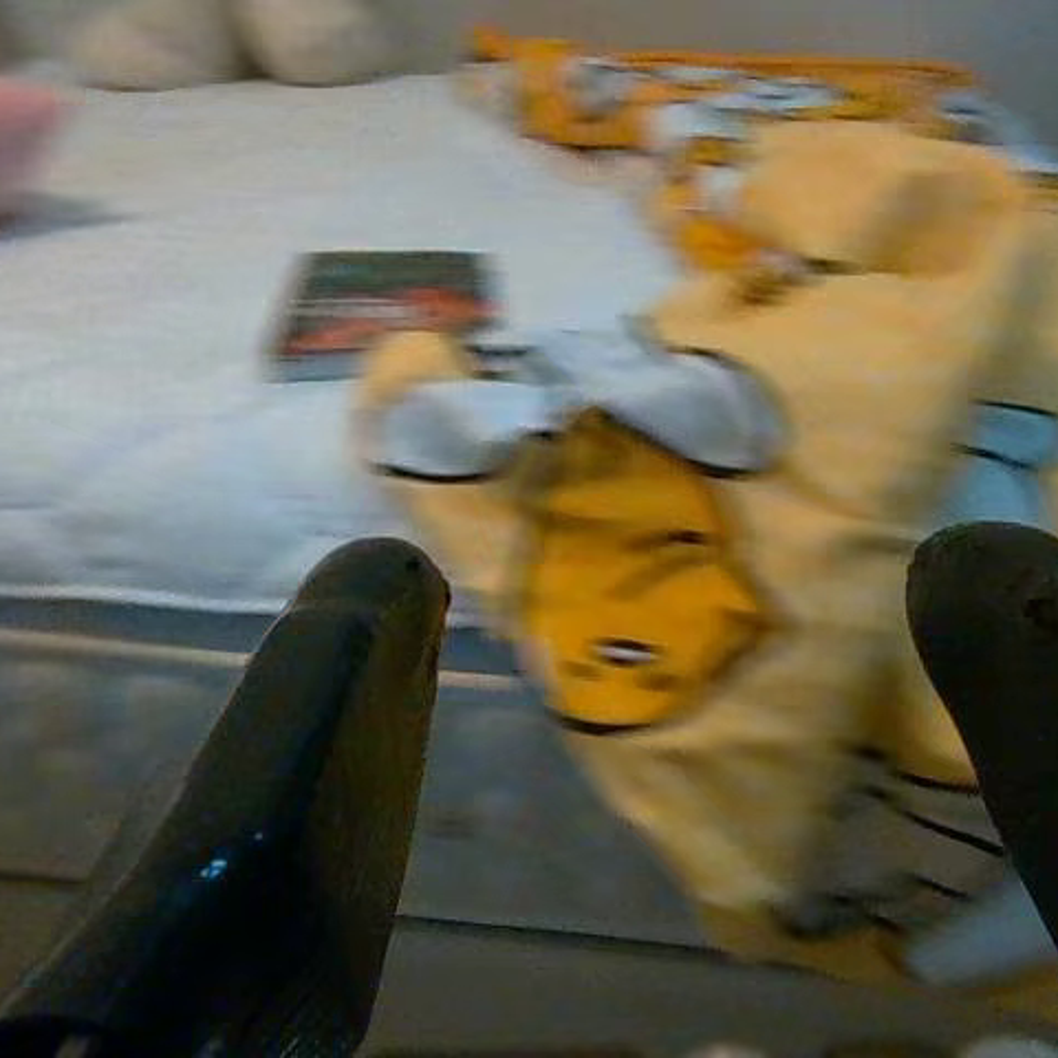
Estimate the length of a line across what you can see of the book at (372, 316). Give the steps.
True size: about 14.0 cm
Edges: (283, 316), (492, 316)
Apparent size = 492 - 283 = 209 px
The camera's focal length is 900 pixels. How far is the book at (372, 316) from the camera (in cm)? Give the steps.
Distance = focal length * true size / apparent size = 900 * 14.0 / 209 = 60.3 cm
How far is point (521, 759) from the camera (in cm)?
49.4
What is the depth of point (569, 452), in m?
0.420
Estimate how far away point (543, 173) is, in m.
0.949
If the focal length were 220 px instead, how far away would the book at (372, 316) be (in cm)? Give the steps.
Distance = focal length * true size / apparent size = 220 * 14.0 / 209 = 14.7 cm
